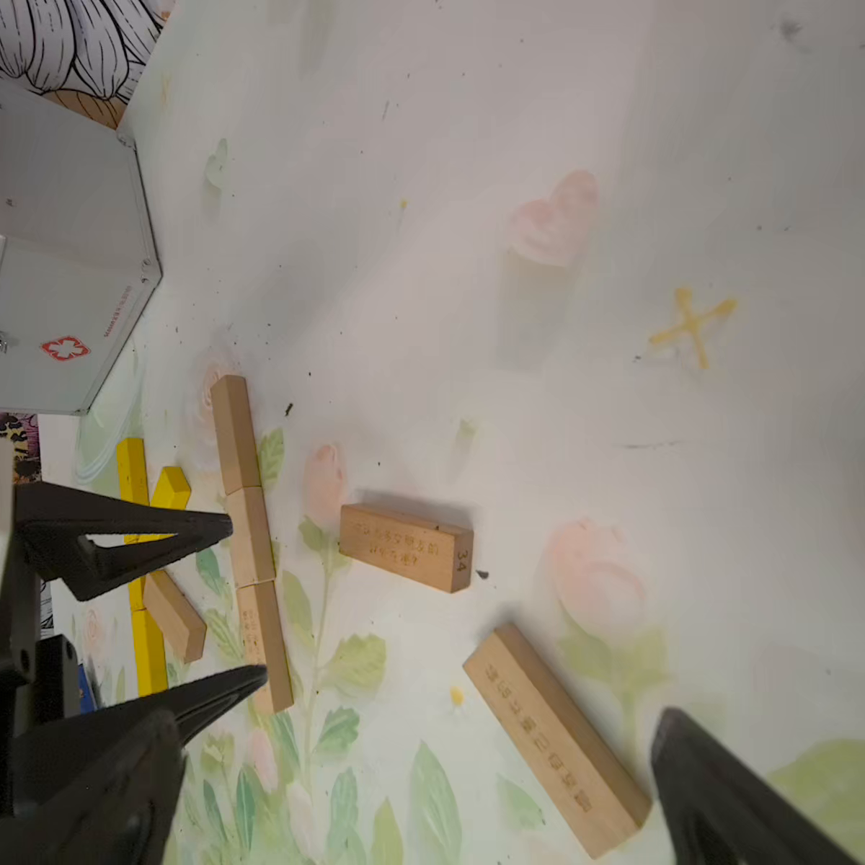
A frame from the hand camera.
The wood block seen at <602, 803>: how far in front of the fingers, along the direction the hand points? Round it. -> Along where the gripper points, the separation between its tips and the wood block seen at <602, 803> is 4cm.
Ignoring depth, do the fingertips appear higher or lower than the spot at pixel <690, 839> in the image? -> The fingertips are higher in the image.
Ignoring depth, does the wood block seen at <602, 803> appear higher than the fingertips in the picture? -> No.
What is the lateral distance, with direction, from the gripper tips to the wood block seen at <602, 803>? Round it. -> I need to move sideways to line up with the wood block seen at <602, 803>, and the move is 6cm right.
